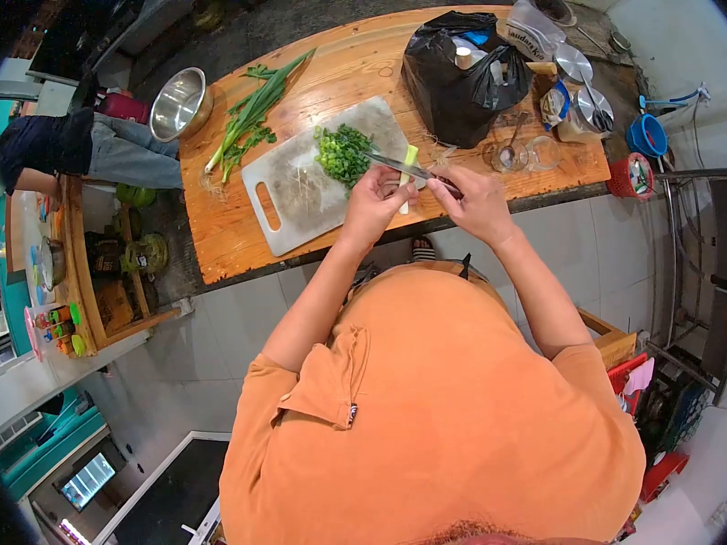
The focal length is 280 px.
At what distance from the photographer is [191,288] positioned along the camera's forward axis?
1.646 meters

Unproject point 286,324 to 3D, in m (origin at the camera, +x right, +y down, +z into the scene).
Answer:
(-0.108, 0.073, 0.377)

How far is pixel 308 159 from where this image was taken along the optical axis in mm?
607

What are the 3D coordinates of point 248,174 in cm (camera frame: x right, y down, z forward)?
(-29.3, -24.4, 63.2)

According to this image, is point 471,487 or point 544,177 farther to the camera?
point 544,177

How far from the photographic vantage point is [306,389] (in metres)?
0.232

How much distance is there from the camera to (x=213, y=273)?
70.3 centimetres

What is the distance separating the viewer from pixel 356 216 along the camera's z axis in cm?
37.0

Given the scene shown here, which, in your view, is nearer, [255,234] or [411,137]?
[411,137]

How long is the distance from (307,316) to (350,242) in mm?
114

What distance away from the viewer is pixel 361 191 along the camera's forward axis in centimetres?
37.5

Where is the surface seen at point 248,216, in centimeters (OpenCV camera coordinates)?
(-29.1, -14.1, 65.7)

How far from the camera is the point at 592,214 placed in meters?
1.136

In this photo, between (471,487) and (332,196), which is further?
(332,196)

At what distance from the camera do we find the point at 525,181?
555 millimetres

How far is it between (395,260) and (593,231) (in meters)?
1.149

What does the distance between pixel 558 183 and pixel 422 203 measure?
35.6cm

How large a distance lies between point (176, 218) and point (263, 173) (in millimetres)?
1382

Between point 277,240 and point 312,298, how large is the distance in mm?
332

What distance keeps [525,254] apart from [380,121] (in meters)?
0.436

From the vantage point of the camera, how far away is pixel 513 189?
566 millimetres
